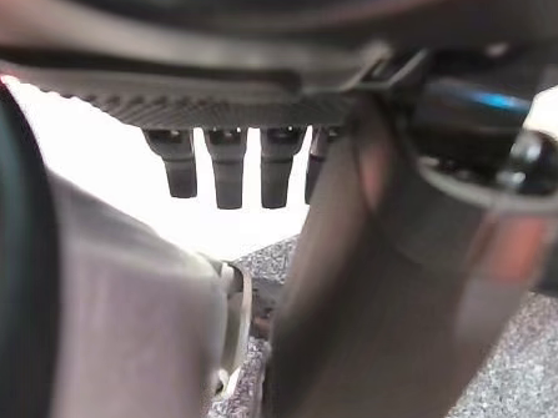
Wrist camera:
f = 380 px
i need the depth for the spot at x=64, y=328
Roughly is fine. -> 0.08 m
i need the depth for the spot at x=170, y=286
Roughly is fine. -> 0.11 m
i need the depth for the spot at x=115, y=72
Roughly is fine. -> 0.06 m
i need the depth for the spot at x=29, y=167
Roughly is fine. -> 0.07 m
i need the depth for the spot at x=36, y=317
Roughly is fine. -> 0.07 m
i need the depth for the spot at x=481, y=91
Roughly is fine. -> 0.06 m
